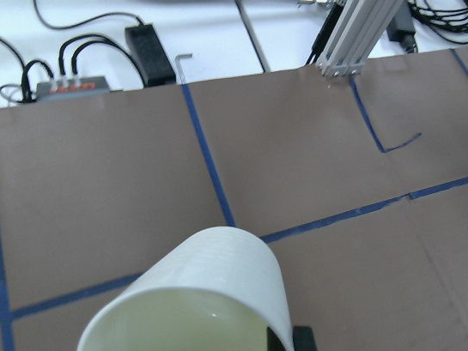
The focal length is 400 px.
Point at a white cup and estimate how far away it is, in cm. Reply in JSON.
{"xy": [188, 325], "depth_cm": 19.8}
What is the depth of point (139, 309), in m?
0.184
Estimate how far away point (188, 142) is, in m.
0.502
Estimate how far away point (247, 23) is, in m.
0.720
